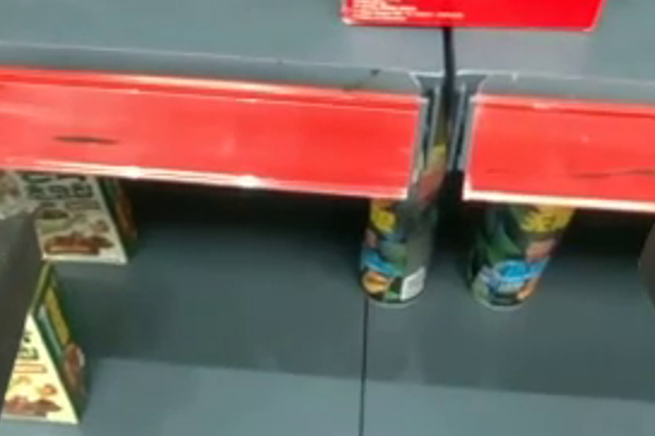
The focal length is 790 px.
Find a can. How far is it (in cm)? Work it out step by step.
Location: (521, 230)
Edge pixels: (477, 230), (546, 265)
Apparent span = √((546 - 477)² + (265 - 230)²) = 77 px
Real span ≈ 6.6 cm
Depth = focal length · real span / apparent span = 790 · 6.6 / 77 = 67.7 cm
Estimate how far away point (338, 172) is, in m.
0.310
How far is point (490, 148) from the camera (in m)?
0.301
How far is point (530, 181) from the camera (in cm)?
30.7
